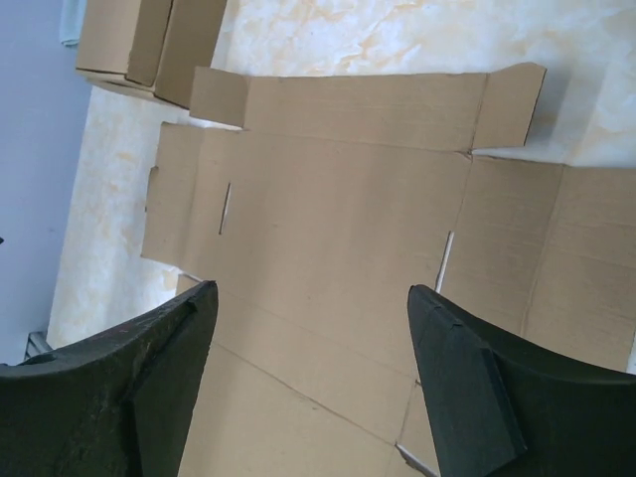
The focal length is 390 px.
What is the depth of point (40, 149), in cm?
67.8
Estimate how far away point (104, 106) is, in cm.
62.6
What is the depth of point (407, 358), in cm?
31.4
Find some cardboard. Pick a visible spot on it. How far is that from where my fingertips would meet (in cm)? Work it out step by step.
Where the fingertips would meet: pixel (308, 294), depth ~ 14.9 cm
Cardboard: pixel (140, 45), depth ~ 41.3 cm
Forward = object depth - fingertip depth = 41.3 - 14.9 = 26.4 cm
Right of the fingertips ~ -18.6 cm
Down from the fingertips ~ -23.1 cm
Total distance = sqrt(forward**2 + right**2 + down**2) = sqrt(26.4**2 + (-18.6)**2 + (-23.1)**2) = 39.7 cm
